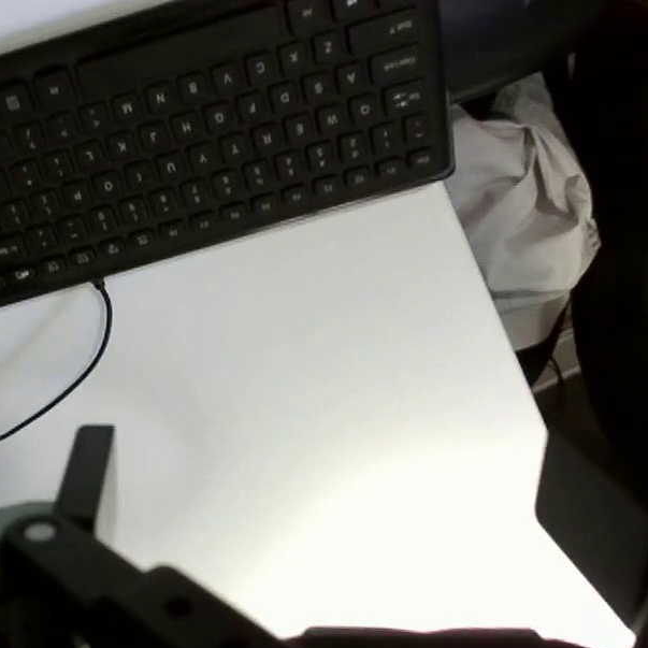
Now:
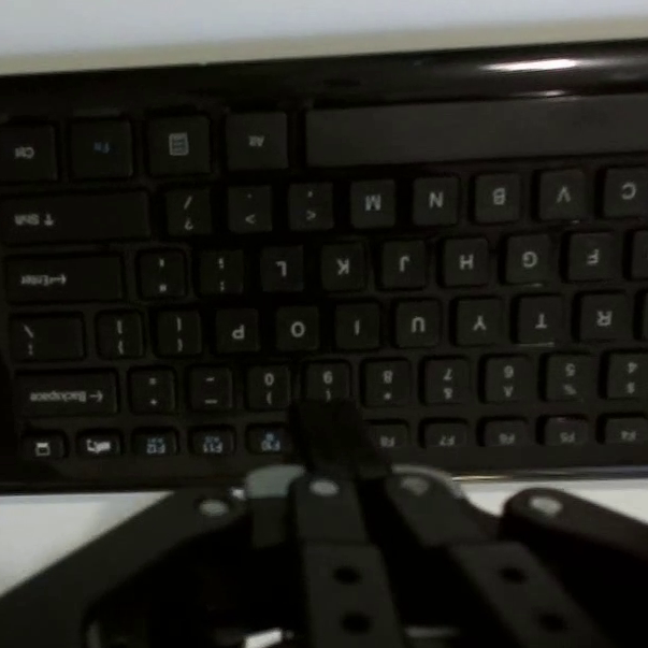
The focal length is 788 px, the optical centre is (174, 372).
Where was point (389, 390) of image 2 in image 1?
[166, 205]
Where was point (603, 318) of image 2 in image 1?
[267, 139]
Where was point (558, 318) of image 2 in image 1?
[243, 145]
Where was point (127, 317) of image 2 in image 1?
[16, 203]
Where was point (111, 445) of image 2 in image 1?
[29, 272]
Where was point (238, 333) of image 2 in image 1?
[77, 196]
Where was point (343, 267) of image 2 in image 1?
[122, 146]
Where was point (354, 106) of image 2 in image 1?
[101, 58]
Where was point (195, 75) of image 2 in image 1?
[9, 61]
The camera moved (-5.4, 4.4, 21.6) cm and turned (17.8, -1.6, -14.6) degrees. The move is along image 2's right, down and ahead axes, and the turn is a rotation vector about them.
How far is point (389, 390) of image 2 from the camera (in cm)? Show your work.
Match in image 1: (166, 205)
Lens distortion: small
With the camera's turn undone = (166, 205) rotated by (-17.8, 1.6, 14.6) degrees = (199, 456)
Disparity in x = 199 - 389 = -190 px
Pixels from centre = 199 - 174 = 25 px
Depth = (focal length × move right - pixels from centre × move ahead) / disparity = (788 × (-5.4) - 25 × 21.6) / (-190) = (-4255.2 - 540) / (-190) = -4795.2 / (-190) = 25.2 cm
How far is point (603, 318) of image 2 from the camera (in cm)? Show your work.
Match in image 1: (267, 139)
Lens distortion: small
With the camera's turn undone = (267, 139) rotated by (-17.8, 1.6, 14.6) degrees = (309, 420)
Disparity in x = 309 - 603 = -294 px
Pixels from centre = 309 - 174 = 135 px
Depth = (focal length × move right - pixels from centre × move ahead) / disparity = (788 × (-5.4) - 135 × 21.6) / (-294) = (-4255.2 - 2916) / (-294) = -7171.2 / (-294) = 24.4 cm
